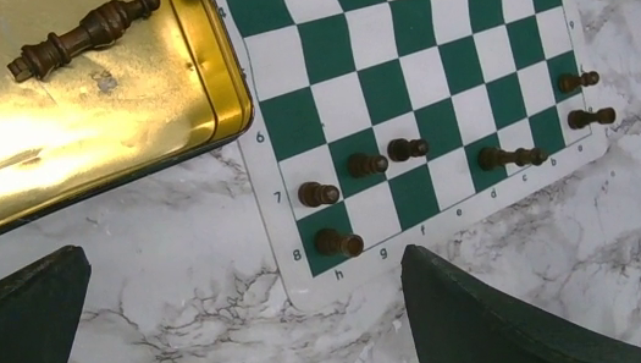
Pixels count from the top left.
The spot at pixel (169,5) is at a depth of 27.8 cm.
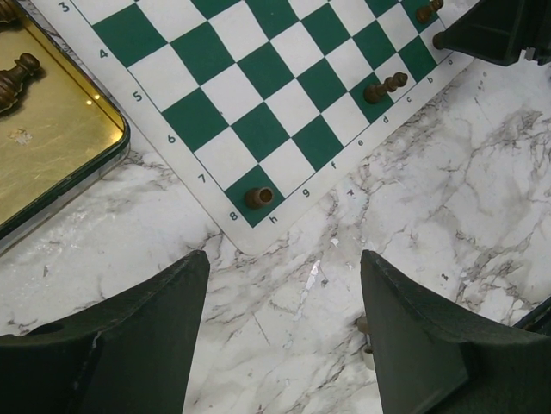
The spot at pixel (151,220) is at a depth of 27.8 cm.
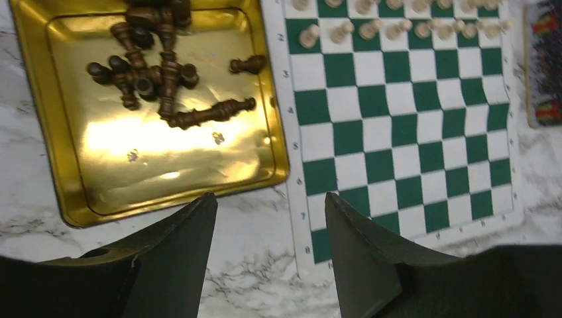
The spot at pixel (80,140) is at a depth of 24.1 cm.
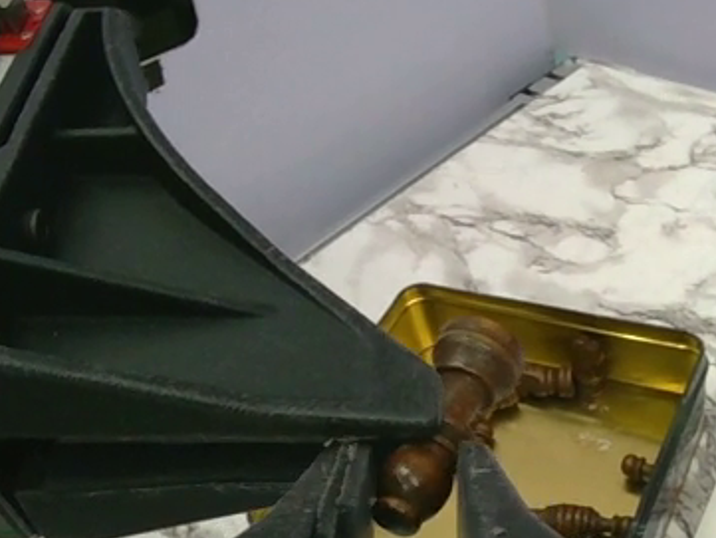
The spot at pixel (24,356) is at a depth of 13.6 cm.
